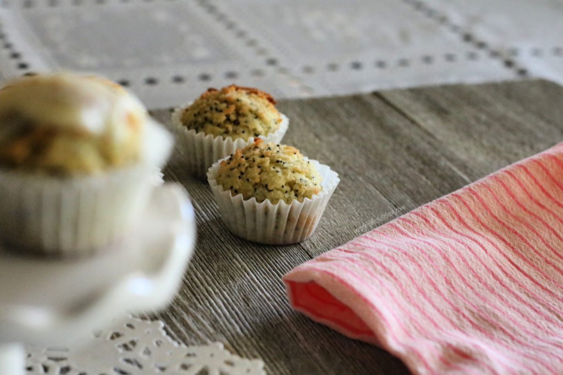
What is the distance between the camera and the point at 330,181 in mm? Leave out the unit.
416
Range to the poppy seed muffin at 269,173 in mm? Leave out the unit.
398
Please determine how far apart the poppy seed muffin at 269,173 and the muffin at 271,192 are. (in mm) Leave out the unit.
8
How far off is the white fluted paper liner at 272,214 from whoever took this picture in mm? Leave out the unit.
394
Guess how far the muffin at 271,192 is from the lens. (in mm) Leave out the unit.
396
